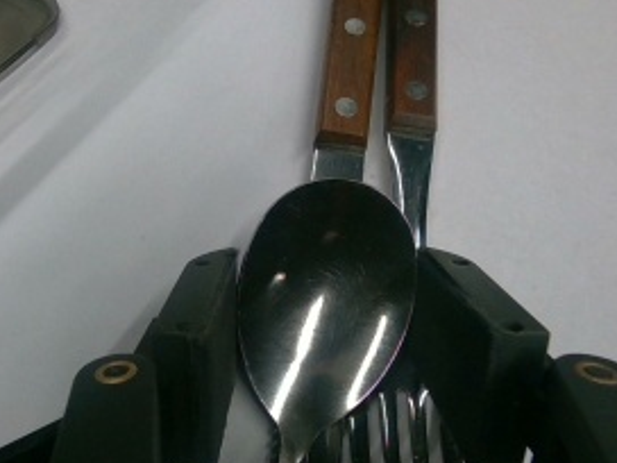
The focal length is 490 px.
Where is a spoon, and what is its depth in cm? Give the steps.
Pixel: (325, 284)
Edge pixels: (243, 354), (395, 354)
Apparent span = 395 - 243 = 152 px
Physical span ≈ 2.7 cm
Distance = focal length × physical span / apparent span = 490 × 2.7 / 152 = 8.7 cm
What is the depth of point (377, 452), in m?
0.100
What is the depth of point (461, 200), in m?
0.129
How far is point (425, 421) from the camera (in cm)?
9.9
